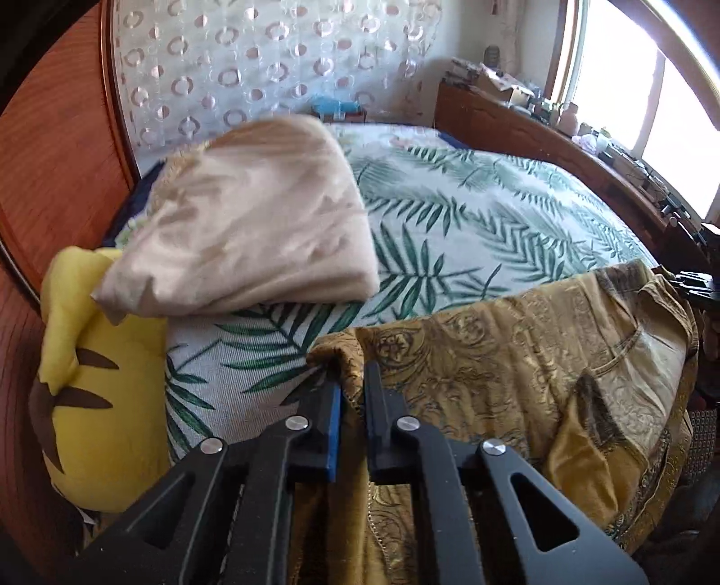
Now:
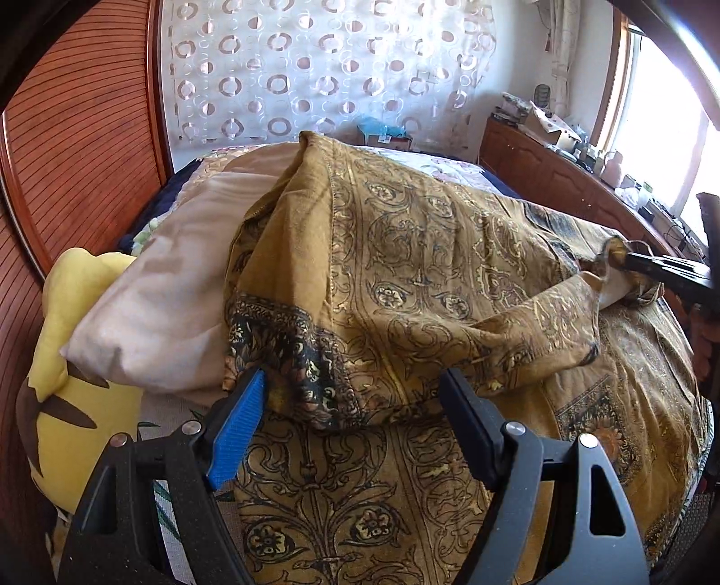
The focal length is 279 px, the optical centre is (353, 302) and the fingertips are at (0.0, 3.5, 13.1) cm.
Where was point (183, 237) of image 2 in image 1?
[189, 195]
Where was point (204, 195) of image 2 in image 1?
[197, 166]
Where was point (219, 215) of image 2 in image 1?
[220, 178]
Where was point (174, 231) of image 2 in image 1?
[179, 194]
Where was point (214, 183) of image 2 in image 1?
[203, 157]
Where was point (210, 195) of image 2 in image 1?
[203, 165]
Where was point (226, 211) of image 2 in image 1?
[226, 175]
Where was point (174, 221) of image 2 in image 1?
[176, 187]
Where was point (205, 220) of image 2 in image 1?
[206, 181]
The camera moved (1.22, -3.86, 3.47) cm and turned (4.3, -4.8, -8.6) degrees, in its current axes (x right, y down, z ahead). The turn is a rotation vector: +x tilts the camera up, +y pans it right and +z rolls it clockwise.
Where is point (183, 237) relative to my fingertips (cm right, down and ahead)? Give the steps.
Same point in image 1: (189, 195)
Lens distortion: significant, but it mostly cancels in the depth
With the camera's turn undone = (189, 195) rotated by (-4.3, 4.8, 8.6) degrees = (238, 202)
Shift in x = 238 - 183 = 55 px
Pixels from centre = 238 - 353 = -115 px
Depth = (focal length * move right - pixels from centre * move ahead) / shift = (279 * 1.22 - (-115) * 3.47) / 55 = (340.38 - (-399.05)) / 55 = 739.43 / 55 = 13.4 cm
Right of the camera: about -9.7 cm
Down from the camera: about -3.7 cm
Offset = (right, down, depth) - fingertips = (-9.7, -3.7, 13.4) - (0.0, 3.5, 13.1) = (-9.7, -7.2, 0.3) cm
Between the fingers? no
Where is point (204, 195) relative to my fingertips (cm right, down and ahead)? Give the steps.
Same point in image 1: (197, 166)
Lens distortion: too large to triangulate
Depth: about 17.4 cm
Right of the camera: about -11.0 cm
Down from the camera: about -7.9 cm
Offset = (right, down, depth) - fingertips = (-11.0, -7.9, 17.4) - (0.0, 3.5, 13.1) = (-11.0, -11.4, 4.3) cm
Between the fingers? no
